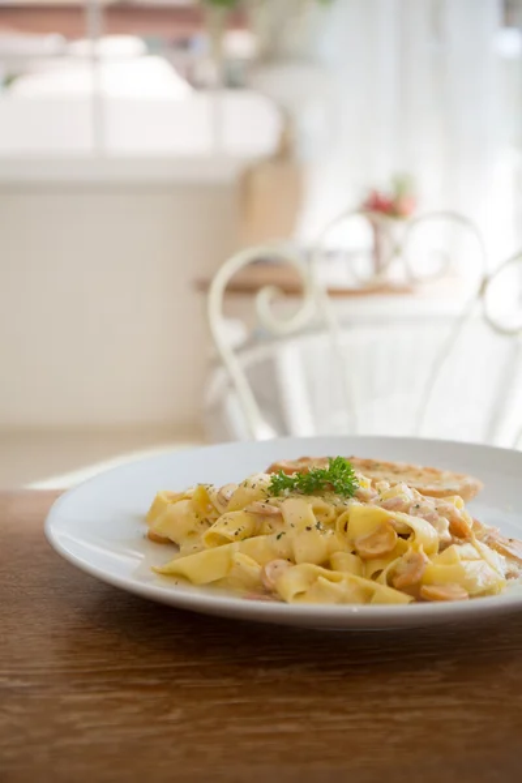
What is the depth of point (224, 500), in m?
0.831
